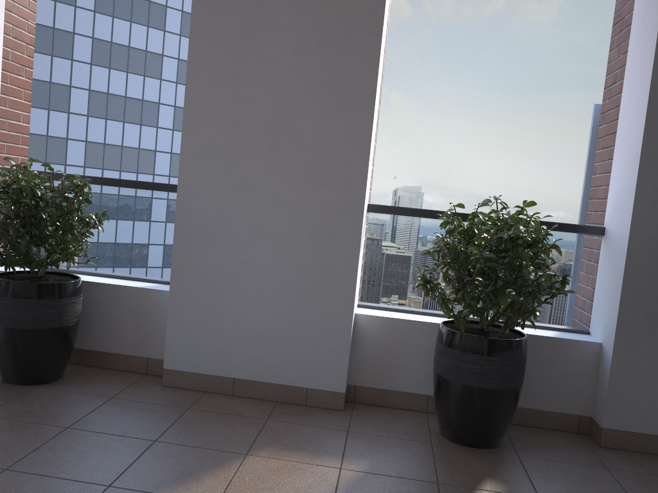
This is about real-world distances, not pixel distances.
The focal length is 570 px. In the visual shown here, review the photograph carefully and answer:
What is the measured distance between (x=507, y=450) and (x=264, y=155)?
188cm

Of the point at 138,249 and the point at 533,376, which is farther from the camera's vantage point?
the point at 138,249

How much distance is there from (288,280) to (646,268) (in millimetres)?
1779

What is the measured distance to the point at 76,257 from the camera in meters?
3.49

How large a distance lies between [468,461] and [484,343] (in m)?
0.53

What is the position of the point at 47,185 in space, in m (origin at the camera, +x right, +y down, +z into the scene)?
(-1.46, -0.31, 2.95)

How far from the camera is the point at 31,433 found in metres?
2.39

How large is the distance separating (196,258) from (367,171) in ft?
3.35

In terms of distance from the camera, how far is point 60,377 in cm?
306

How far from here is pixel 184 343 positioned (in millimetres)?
3081

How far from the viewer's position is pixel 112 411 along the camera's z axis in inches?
106

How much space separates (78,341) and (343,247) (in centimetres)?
167

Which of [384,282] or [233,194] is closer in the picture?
[233,194]

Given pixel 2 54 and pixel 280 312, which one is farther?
pixel 2 54

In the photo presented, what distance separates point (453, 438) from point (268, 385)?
99cm

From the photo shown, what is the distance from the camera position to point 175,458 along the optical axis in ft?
7.55

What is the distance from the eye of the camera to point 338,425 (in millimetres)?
2805

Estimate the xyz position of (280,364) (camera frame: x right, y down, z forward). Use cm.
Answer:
(-26, 63, 303)

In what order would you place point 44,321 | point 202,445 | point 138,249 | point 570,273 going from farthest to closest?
point 138,249, point 570,273, point 44,321, point 202,445

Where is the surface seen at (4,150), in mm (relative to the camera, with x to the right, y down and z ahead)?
(-2033, -603, 3574)

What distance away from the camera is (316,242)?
2.96 meters

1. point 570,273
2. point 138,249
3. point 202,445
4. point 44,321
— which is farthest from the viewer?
point 138,249

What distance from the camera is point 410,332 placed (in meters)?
3.09
